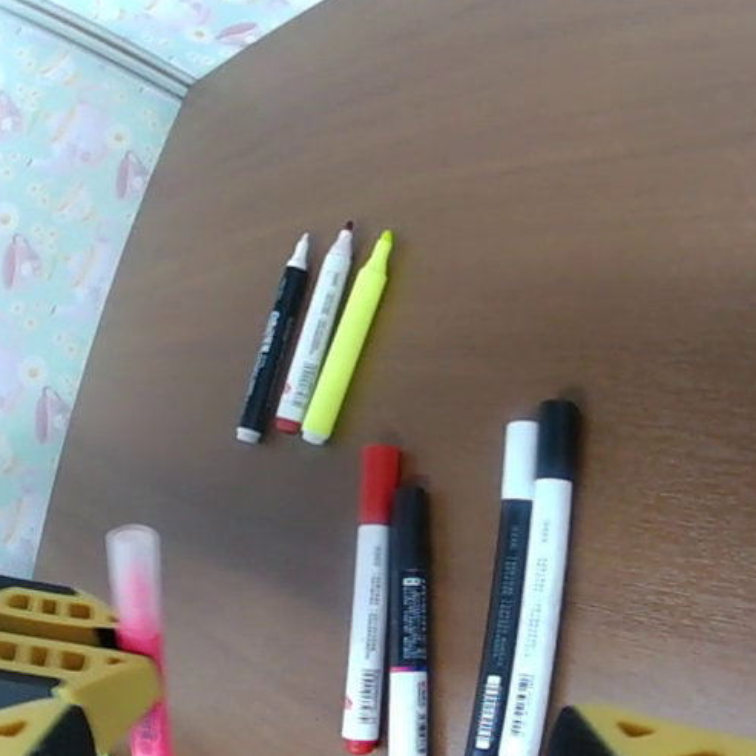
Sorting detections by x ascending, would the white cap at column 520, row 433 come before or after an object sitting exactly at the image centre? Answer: after
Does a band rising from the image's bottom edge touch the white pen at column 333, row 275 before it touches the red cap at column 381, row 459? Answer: no
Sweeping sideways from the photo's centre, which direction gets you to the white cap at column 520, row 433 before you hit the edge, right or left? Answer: right
